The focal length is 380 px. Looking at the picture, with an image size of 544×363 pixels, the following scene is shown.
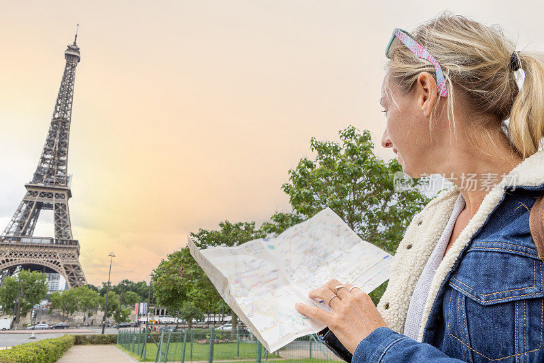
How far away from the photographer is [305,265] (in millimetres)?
1532

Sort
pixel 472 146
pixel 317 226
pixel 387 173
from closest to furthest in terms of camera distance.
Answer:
pixel 472 146 → pixel 317 226 → pixel 387 173

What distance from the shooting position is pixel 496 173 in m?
1.13

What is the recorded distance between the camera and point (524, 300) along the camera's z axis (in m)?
0.81

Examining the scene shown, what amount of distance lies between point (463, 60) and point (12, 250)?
57.6 meters

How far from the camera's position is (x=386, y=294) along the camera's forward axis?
1288 mm

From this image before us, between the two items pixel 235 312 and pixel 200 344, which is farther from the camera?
pixel 200 344

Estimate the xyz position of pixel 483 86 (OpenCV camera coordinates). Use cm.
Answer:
(64, -29, 116)

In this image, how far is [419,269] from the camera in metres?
1.27

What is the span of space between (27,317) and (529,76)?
7816 cm

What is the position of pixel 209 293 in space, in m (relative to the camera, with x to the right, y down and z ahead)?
(-3.36, 6.04, 20.50)

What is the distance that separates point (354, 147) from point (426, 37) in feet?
25.7

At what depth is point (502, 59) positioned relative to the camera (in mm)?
1182

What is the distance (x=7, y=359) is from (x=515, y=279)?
13.3 metres

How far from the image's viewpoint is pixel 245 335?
1067 cm

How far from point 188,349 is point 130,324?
5338 cm

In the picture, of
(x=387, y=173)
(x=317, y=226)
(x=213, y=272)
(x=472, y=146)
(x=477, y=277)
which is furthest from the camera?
(x=387, y=173)

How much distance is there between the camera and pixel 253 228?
68.8ft

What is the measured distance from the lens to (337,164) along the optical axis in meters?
8.78

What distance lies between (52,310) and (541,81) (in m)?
76.2

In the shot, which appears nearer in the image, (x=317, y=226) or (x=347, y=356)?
(x=347, y=356)

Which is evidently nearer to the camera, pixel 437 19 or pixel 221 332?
pixel 437 19

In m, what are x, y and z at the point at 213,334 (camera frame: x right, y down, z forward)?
(-1.90, 4.94, 12.30)
